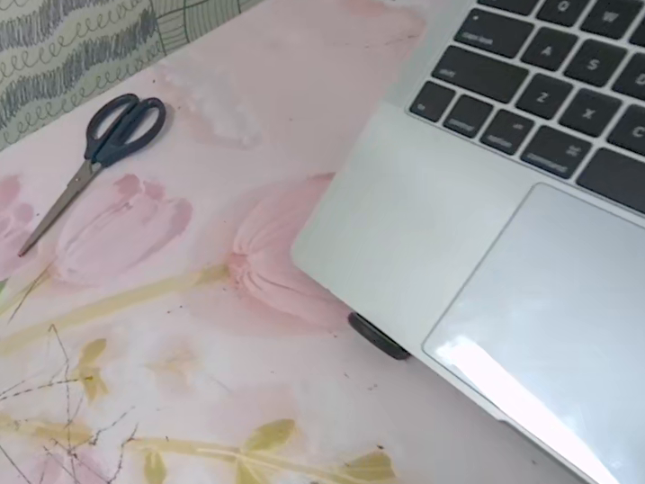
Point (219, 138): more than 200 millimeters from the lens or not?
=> yes
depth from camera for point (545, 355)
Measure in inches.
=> Approximately 11.6 inches.
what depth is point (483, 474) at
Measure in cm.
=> Looks like 29.2 centimeters.
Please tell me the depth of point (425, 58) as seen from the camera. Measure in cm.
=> The depth is 34.5 centimeters.
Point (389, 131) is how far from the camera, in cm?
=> Roughly 34.4 centimeters.
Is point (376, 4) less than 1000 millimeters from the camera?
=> yes
